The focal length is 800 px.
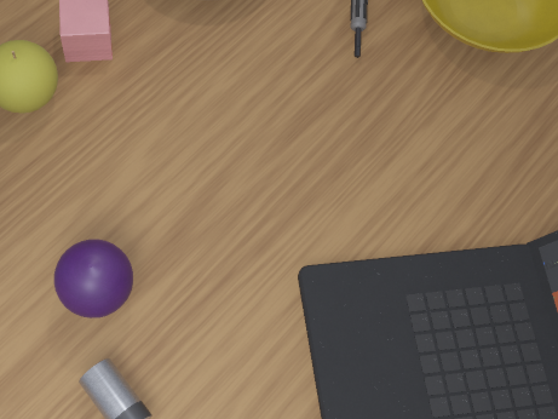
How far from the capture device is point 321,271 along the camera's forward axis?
751 millimetres

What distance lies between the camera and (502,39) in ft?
2.92

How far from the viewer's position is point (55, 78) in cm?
76.4

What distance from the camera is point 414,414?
710 millimetres

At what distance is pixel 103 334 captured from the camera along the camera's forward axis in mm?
714

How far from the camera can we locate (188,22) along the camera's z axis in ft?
2.81

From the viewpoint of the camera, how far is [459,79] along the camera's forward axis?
34.20 inches
